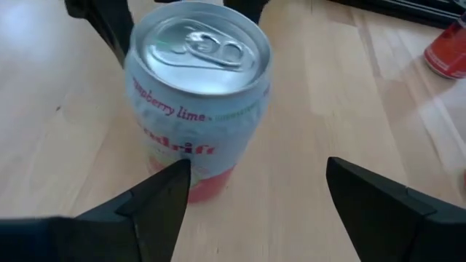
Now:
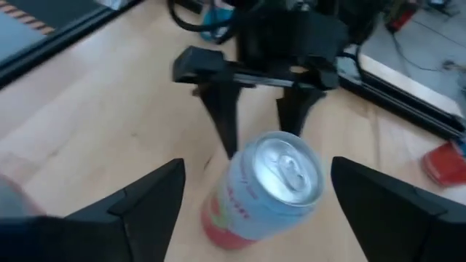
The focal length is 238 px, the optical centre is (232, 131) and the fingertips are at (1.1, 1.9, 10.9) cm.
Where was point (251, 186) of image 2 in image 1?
[184, 109]
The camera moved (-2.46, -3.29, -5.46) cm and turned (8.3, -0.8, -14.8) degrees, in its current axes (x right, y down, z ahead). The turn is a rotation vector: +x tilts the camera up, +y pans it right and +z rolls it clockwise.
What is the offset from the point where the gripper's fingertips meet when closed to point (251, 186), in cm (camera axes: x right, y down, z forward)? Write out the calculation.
Same point in image 1: (184, 109)
Lens distortion: small
Corrected for the turn = (184, 109) rotated by (-8.3, 0.8, 14.8) degrees = (190, 132)
Disparity in x = 190 - 251 = -61 px
Pixels from centre = 190 - 232 = -42 px
Depth = (focal length * move right - pixels from centre * move ahead) / disparity = (238 * (-2.46) - (-42) * (-5.46)) / (-61) = (-585.48 - 229.32) / (-61) = -814.8 / (-61) = 13.4 cm
Right of the camera = (x - centre x) * depth / focal length = (251 - 232) * 13.4 / 238 = 1.1 cm
Down from the camera = (y - centre y) * depth / focal length = (186 - 131) * 13.4 / 238 = 3.1 cm
Offset = (right, down, depth) - fingertips = (1.1, 3.1, 13.4) - (1.1, 1.9, 10.9) = (0.0, 1.2, 2.5) cm
Would closing now pinch that exact spot? no
